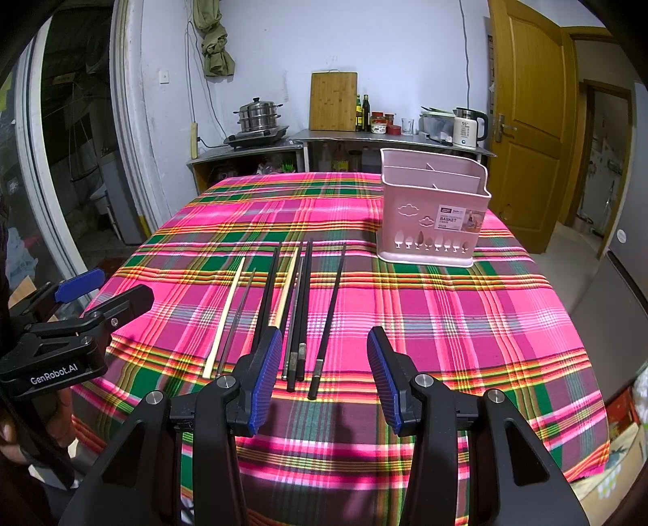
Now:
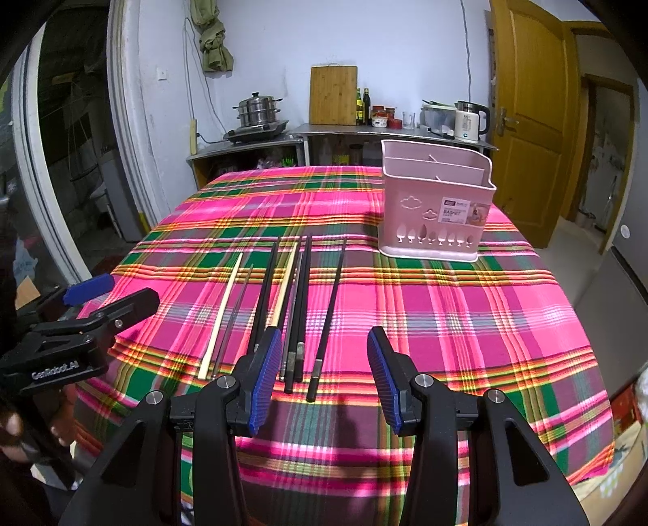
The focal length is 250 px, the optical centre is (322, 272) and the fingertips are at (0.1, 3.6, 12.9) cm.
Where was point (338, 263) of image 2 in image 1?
[337, 268]
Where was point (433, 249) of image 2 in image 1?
[430, 254]
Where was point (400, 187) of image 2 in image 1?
[398, 195]
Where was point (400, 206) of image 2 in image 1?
[398, 213]
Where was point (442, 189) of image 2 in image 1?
[439, 197]
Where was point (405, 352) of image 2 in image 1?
[404, 353]
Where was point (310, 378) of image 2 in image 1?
[311, 377]
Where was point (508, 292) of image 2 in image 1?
[502, 296]
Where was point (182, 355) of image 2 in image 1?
[187, 355]
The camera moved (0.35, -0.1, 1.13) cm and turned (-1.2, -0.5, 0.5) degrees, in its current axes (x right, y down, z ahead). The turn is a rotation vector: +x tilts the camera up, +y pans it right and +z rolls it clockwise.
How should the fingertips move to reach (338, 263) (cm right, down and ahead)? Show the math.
Same point in image 1: (337, 268)
Lens distortion: small
Without the rotation = (337, 268) rotated by (1.2, 0.5, -0.5) degrees = (339, 263)
Shift in x = 339 - 338 = 1 px, too small to triangulate
Depth by eye ~ 31.9 cm
Right of the camera = (x - centre x) * depth / focal length = (338 - 322) * 31.9 / 250 = 2.0 cm
Down from the camera = (y - centre y) * depth / focal length = (263 - 272) * 31.9 / 250 = -1.1 cm
Offset = (right, down, depth) - fingertips = (2.0, -1.1, 31.9) - (0.1, 3.6, 12.9) = (1.9, -4.7, 19.0) cm
Between the fingers? no
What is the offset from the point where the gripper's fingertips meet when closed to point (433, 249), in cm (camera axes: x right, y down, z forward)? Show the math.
Same point in image 1: (430, 254)
Lens distortion: small
Without the rotation = (430, 254) rotated by (1.2, 0.5, -0.5) degrees = (433, 248)
Shift in y = 248 - 249 = -1 px, too small to triangulate
Depth by eye ~ 31.2 cm
Right of the camera ~ 15.0 cm
Down from the camera ~ -3.1 cm
Offset = (right, down, depth) - fingertips = (15.0, -3.1, 31.2) - (0.1, 3.6, 12.9) = (14.9, -6.7, 18.3) cm
Between the fingers? no
